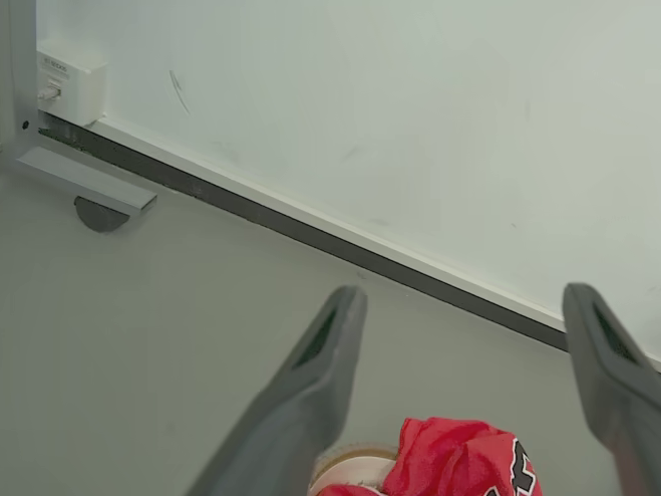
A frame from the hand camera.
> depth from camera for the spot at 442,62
That's 644 mm.
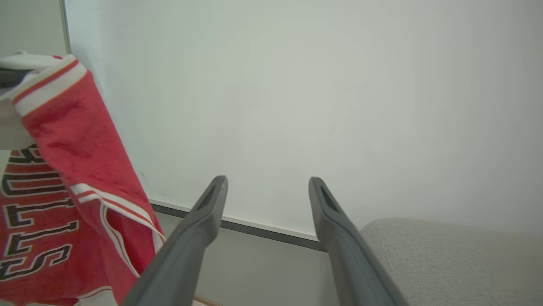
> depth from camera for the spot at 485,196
That's 610 mm.
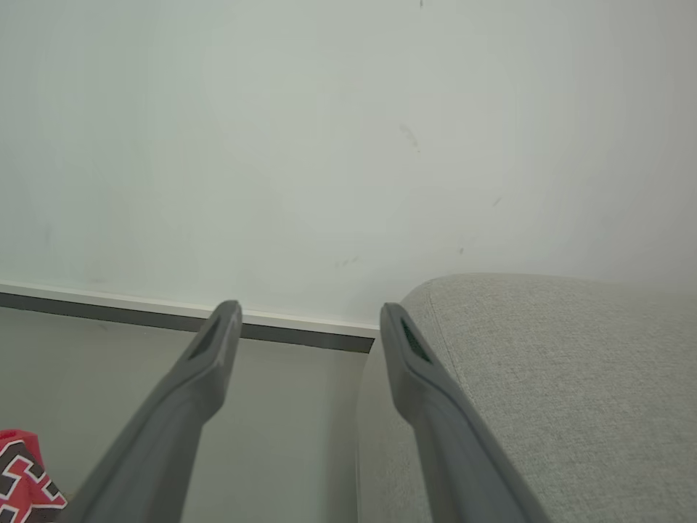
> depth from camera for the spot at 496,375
That's 256 mm.
